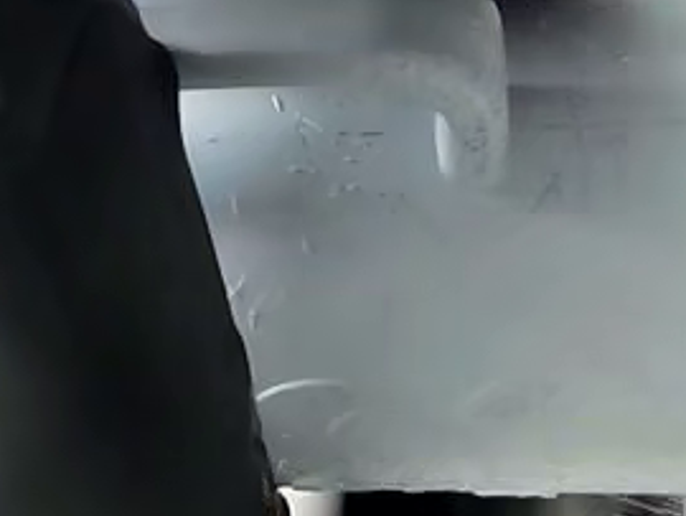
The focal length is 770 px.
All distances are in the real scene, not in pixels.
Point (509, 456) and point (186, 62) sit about 6.1 centimetres from each other.
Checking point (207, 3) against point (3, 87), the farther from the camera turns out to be point (207, 3).
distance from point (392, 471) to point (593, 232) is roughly 3.8 centimetres
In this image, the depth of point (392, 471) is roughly 9.7 centimetres.
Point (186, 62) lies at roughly 7.7 centimetres from the camera.
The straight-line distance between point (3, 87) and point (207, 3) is 3.4 centimetres.
